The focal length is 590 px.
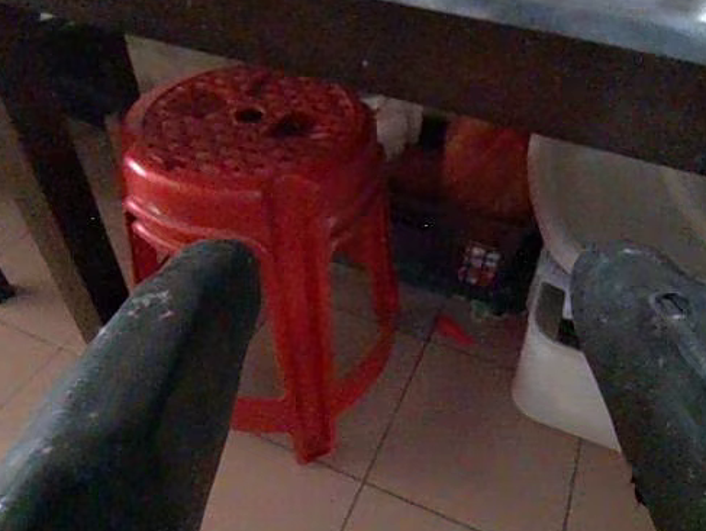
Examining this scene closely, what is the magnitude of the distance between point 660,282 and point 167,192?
54.9cm

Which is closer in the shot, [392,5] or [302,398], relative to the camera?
[392,5]

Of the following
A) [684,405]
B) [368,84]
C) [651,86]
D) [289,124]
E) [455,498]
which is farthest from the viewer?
[455,498]

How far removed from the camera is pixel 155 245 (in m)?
0.624

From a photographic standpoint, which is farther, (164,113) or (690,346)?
(164,113)

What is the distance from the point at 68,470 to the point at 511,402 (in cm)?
91.7

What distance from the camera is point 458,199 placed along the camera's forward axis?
0.934 metres

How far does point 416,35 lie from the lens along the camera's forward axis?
0.339 metres

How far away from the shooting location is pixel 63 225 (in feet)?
2.288

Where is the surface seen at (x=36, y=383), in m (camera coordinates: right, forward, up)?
(-0.482, 0.940, -0.180)

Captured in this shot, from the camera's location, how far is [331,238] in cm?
61.3

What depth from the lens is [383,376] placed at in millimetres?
947

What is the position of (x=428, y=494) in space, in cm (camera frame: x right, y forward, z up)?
(10.5, 82.9, -31.4)

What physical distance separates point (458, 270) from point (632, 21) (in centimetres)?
77.0

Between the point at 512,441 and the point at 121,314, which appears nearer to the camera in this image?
the point at 121,314

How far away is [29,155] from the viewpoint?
62.3 centimetres

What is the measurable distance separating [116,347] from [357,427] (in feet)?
2.816

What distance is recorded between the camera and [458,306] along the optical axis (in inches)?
40.58

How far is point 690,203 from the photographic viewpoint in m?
0.787

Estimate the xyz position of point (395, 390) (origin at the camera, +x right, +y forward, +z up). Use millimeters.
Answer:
(67, 930, -194)

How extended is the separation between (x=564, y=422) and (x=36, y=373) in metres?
0.805

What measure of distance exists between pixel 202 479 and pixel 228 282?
0.027 m

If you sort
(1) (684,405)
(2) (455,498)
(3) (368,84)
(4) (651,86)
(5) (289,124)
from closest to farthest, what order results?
(1) (684,405), (4) (651,86), (3) (368,84), (5) (289,124), (2) (455,498)
